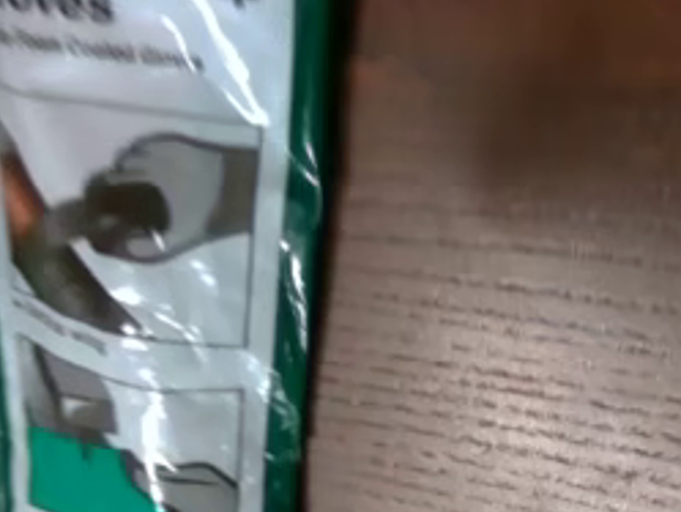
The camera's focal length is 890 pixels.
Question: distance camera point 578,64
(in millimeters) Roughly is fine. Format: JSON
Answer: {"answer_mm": 129}

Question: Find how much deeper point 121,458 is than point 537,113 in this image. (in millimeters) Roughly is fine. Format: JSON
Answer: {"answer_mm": 33}

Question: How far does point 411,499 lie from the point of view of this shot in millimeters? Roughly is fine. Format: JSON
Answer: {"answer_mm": 162}

